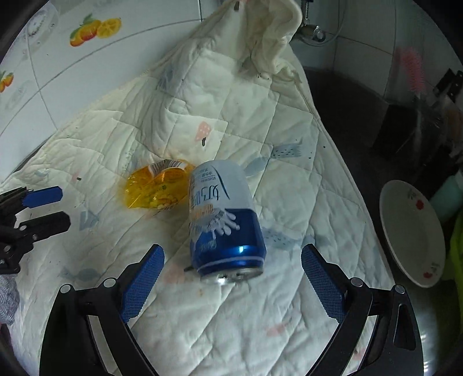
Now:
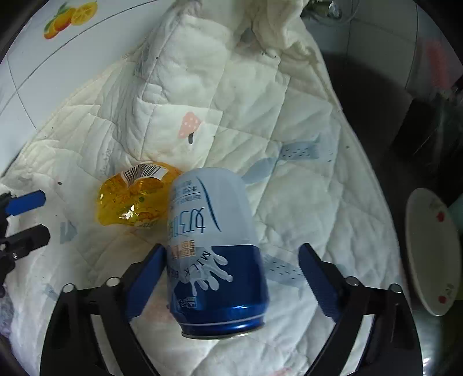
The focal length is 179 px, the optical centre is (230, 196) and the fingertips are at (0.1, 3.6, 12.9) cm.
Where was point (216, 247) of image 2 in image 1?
[227, 209]
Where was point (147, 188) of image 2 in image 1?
[169, 178]
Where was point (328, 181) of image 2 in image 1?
[309, 173]
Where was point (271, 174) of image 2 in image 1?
[265, 168]
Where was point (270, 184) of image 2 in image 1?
[264, 176]
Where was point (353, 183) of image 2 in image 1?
[329, 174]
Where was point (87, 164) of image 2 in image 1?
[109, 161]
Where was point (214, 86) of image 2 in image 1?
[222, 102]
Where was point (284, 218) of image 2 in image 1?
[275, 198]
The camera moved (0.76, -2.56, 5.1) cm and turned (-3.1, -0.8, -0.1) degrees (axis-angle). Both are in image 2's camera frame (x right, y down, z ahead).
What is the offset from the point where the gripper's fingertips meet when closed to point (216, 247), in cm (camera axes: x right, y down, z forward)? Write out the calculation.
Match in image 1: (227, 209)
Lens distortion: small
Without the rotation = (227, 209) rotated by (3.1, 0.8, 0.1) degrees = (229, 199)
Disparity in y = 199 - 247 = -48 px
Pixels from centre = 199 - 196 = 3 px
Depth = (focal length * move down - pixels from centre * move ahead) / disparity = (179 * (-2.56) - 3 * 5.1) / (-48) = (-458.24 - 15.3) / (-48) = -473.54 / (-48) = 9.9 cm
Right of the camera = (x - centre x) * depth / focal length = (216 - 230) * 9.9 / 179 = -0.8 cm
Down from the camera = (y - centre y) * depth / focal length = (247 - 196) * 9.9 / 179 = 2.8 cm
From the fingertips = (right, down, depth) - fingertips = (-0.8, 2.8, 9.9) - (0.1, 3.6, 12.9) = (-0.9, -0.8, -3.0) cm
Would the fingertips close on that exact spot? maybe
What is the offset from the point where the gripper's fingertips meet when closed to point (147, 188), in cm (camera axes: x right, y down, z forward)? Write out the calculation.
Match in image 1: (169, 178)
Lens distortion: too large to triangulate
Estimated depth: about 14.2 cm
Right of the camera: about -7.2 cm
Down from the camera: about -0.8 cm
From the fingertips = (right, down, depth) - fingertips = (-7.2, -0.8, 14.2) - (0.1, 3.6, 12.9) = (-7.3, -4.4, 1.3) cm
Would the fingertips close on that exact spot? no
